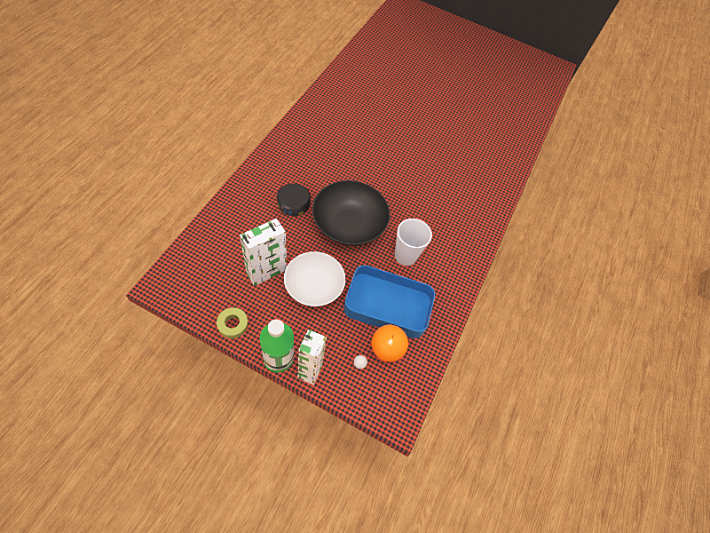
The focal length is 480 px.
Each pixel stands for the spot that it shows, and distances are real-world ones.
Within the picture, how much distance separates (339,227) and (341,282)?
0.169 m

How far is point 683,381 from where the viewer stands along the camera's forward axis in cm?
205.9

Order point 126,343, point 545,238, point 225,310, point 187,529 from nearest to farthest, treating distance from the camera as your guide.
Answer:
point 225,310 < point 187,529 < point 126,343 < point 545,238

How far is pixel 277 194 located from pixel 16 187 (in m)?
1.632

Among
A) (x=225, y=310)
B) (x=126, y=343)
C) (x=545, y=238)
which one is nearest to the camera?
(x=225, y=310)

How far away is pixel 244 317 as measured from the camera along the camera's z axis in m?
1.063

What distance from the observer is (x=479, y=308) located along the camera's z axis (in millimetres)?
2122

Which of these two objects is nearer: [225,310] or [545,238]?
[225,310]

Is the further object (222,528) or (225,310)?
(222,528)

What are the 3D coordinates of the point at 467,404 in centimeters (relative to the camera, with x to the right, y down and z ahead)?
(44.4, 54.5, 190.6)

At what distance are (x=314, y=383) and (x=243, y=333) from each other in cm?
19.2

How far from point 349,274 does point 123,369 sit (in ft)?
3.756

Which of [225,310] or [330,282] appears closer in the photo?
[225,310]

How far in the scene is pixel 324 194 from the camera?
4.033ft

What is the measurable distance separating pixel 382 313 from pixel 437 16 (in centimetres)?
118.7

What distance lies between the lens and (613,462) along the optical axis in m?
1.858

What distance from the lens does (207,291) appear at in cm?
110.3

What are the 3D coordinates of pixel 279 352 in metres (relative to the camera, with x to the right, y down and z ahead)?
(-0.145, 0.164, 0.924)

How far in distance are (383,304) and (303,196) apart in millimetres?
342

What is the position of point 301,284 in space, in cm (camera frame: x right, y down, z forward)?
(-12.6, 4.3, 113.4)

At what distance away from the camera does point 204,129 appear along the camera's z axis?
2453 mm

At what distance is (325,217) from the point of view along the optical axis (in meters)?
1.228

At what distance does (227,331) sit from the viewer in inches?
41.04
